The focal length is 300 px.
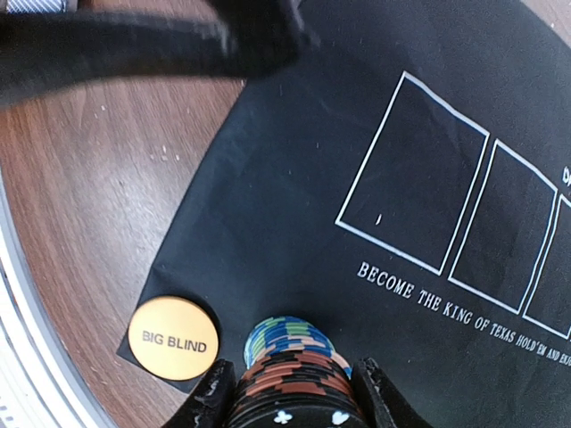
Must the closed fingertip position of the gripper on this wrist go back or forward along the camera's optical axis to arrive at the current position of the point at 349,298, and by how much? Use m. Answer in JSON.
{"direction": "forward", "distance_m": 0.062}

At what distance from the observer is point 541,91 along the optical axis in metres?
0.163

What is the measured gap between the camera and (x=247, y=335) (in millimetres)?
151

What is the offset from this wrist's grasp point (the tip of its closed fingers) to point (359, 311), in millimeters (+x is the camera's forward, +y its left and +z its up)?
(62, -36, 1)

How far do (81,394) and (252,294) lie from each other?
0.494ft

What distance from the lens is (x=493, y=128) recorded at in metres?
0.161

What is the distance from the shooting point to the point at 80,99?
0.518 ft

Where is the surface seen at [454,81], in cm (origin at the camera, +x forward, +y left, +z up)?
(15.9, -10.4, 8.2)

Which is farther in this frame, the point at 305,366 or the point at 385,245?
the point at 385,245

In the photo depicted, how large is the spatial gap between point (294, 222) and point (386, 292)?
63mm

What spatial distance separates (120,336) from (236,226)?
0.101 meters

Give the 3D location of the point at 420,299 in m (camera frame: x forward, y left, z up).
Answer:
(0.155, -0.074, -0.049)

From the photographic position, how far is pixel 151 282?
144mm

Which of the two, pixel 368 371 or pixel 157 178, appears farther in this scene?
pixel 157 178

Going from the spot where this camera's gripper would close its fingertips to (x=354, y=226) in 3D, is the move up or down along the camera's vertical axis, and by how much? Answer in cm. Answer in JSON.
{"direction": "up", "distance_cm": 4.7}

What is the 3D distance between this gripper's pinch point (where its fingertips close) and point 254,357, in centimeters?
3.1

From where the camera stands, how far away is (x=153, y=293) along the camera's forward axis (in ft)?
0.472

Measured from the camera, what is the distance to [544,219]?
16.1cm

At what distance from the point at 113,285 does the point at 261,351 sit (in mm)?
101

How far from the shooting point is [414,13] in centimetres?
15.7

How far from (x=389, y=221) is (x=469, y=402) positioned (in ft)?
0.468

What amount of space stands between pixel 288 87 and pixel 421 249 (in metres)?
0.114

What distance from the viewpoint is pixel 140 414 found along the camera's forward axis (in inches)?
5.90

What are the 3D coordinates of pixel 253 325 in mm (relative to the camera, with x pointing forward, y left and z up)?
(152, 19, -61)

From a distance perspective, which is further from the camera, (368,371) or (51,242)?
(51,242)
